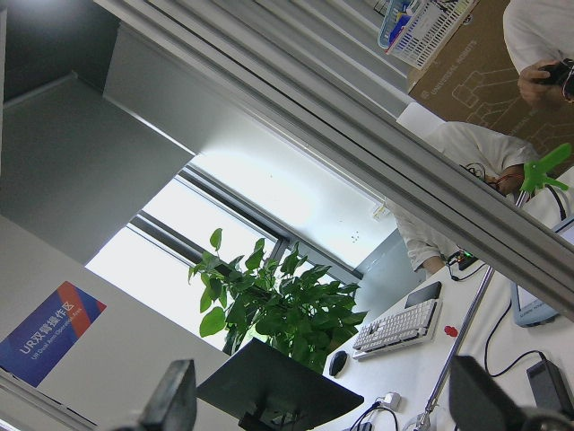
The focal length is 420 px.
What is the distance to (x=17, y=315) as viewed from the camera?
2.313 metres

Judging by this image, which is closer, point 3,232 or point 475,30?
point 475,30

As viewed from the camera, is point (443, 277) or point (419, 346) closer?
point (419, 346)

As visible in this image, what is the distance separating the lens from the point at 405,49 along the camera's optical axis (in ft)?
7.786

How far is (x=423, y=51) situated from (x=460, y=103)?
0.362 m

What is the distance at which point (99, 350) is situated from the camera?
241.1 cm

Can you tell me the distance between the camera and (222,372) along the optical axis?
3.660ft

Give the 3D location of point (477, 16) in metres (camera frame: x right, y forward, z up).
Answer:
(0.960, 2.114, 1.011)

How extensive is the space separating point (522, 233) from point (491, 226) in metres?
0.030

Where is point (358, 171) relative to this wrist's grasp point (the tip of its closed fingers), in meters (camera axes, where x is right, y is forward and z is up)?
(0.059, 0.264, 0.102)

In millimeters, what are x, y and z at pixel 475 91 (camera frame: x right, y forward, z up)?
(1016, 2266, 676)

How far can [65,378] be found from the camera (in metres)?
2.236

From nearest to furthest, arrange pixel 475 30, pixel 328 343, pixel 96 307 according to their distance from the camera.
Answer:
pixel 475 30, pixel 96 307, pixel 328 343

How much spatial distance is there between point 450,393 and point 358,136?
0.291m

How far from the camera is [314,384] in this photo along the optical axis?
1.016m

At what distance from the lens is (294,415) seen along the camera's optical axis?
3.748ft

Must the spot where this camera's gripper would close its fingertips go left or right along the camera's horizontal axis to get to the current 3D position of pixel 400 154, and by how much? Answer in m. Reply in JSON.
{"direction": "right", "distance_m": 0.097}

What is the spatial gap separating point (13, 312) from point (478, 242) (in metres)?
2.610

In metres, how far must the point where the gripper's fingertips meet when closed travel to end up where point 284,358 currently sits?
0.867

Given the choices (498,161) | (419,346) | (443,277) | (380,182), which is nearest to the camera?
(380,182)

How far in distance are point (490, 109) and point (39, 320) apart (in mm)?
2777

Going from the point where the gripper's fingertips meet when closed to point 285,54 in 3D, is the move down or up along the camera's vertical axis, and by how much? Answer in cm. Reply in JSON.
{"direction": "up", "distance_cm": 20.7}

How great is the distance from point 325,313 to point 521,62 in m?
2.129

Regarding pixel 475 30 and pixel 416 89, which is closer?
pixel 475 30

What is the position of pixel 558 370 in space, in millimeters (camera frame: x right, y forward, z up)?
(476, 732, -273)

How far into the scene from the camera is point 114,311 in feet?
8.536

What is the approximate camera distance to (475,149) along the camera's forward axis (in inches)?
57.08
